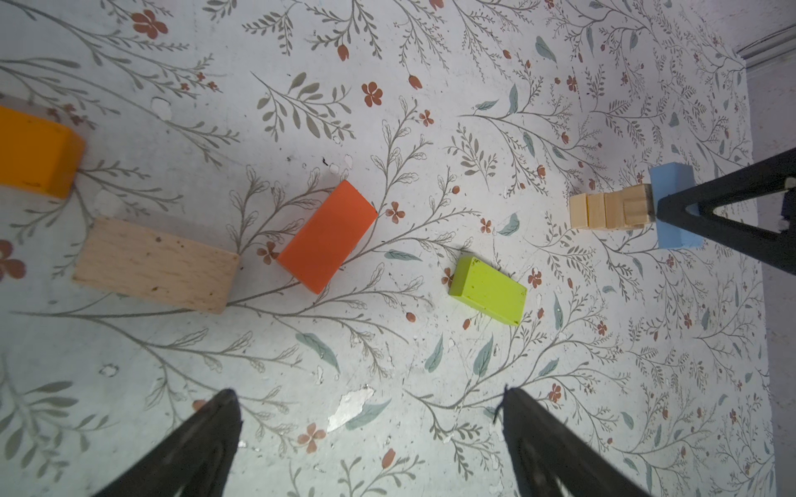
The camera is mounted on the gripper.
[INFO] the plain bar at (x=154, y=265) sideways correction: left 0.099 m
[INFO] EE-frame delta to the wood block tower at (x=606, y=211): right 0.207 m, up 0.002 m, forward 0.169 m
[INFO] the red-orange bar at (x=328, y=236) z distance from camera: 0.163 m
[INFO] the red-orange bar at (x=328, y=236) side relative to gripper (left/right): left
[INFO] jaw tips to the lime green bar at (x=489, y=290) forward along the approach axis: 0.109 m
